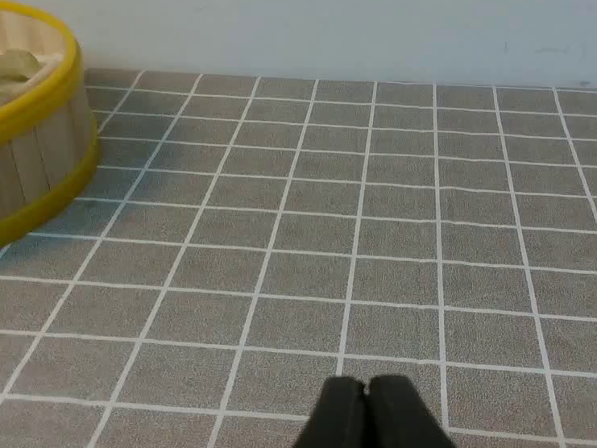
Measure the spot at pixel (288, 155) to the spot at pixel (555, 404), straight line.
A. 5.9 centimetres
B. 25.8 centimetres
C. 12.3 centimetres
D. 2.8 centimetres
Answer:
B.
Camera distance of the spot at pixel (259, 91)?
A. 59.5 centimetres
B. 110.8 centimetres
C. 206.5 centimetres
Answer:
A.
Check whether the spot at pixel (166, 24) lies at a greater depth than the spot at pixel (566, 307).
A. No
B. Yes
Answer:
B.
